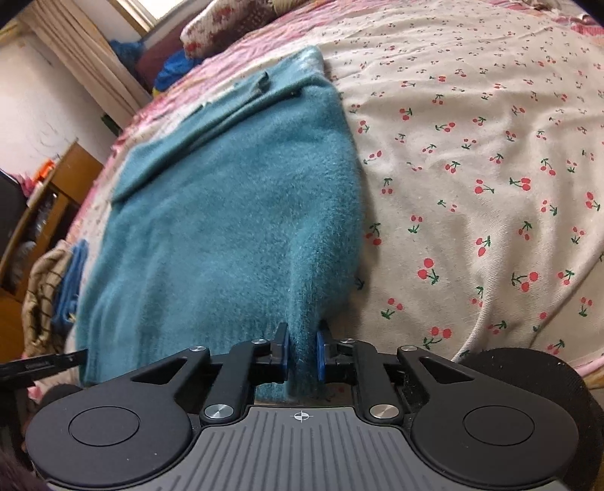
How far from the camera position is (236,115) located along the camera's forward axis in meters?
0.326

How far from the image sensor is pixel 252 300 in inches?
7.47

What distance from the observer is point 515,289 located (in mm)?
128

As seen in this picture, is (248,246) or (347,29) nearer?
(248,246)

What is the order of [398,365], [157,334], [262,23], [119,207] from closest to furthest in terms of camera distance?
[398,365]
[157,334]
[119,207]
[262,23]

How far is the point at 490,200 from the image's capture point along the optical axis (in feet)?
0.509

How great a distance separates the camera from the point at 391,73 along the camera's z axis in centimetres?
26.1

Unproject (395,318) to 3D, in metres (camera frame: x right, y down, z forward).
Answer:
(0.055, 0.034, 0.161)

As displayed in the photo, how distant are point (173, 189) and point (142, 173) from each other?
0.112 meters

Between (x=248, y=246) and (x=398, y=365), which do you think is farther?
(x=248, y=246)

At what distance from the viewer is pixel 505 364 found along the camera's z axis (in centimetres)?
10.4

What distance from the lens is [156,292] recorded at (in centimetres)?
25.0

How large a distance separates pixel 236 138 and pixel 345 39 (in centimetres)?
28.8

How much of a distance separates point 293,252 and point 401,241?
72 millimetres

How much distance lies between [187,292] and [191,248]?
1.88 inches

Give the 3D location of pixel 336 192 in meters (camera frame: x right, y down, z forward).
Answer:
(0.023, -0.047, 0.191)

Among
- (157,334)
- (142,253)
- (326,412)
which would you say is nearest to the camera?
(326,412)

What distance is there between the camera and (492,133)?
0.571 ft

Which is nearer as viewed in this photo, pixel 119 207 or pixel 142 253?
pixel 142 253

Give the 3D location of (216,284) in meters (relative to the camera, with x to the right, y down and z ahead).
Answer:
(-0.068, 0.018, 0.215)

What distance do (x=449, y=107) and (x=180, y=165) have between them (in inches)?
13.52

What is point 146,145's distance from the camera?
0.460m

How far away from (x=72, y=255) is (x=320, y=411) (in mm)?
612
